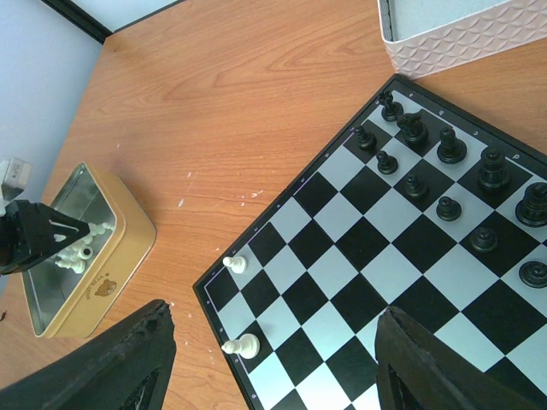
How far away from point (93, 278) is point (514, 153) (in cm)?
42.6

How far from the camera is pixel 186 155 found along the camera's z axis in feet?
1.462

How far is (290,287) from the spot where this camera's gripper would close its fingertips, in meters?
0.190

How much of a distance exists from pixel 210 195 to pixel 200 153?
6.8 cm

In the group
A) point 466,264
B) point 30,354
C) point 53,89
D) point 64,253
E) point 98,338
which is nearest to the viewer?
point 98,338

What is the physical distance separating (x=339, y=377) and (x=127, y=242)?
0.923 ft

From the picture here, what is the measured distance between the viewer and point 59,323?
388 mm

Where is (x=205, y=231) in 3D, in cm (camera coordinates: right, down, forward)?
(-7.7, 3.2, 38.1)

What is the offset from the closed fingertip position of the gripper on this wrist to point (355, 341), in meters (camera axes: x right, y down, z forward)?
(0.058, 0.067, 0.144)

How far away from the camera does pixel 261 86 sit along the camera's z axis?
40.6 cm

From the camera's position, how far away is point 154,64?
1.900ft

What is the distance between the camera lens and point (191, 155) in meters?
0.440

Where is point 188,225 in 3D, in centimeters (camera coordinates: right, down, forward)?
(-10.1, 2.6, 40.0)

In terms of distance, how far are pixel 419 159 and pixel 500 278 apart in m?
0.100

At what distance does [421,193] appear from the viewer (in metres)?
0.243

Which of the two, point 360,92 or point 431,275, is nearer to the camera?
point 431,275

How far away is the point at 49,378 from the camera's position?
5.3 centimetres

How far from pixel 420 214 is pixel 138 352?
22.0 cm

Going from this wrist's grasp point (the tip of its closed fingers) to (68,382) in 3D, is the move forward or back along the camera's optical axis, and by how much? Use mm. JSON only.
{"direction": "back", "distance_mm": 44}

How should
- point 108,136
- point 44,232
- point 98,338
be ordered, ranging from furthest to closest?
1. point 108,136
2. point 44,232
3. point 98,338

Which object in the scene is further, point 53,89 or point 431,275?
point 53,89

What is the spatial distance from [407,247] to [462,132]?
9.4 centimetres

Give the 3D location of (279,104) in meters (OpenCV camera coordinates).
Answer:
(0.008, -0.112, 0.380)

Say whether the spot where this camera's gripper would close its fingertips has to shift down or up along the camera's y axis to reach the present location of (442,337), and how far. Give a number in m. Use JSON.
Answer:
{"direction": "down", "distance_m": 0.053}

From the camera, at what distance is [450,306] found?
8.45 inches

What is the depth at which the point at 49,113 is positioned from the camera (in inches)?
28.08

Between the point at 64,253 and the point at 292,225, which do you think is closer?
the point at 292,225
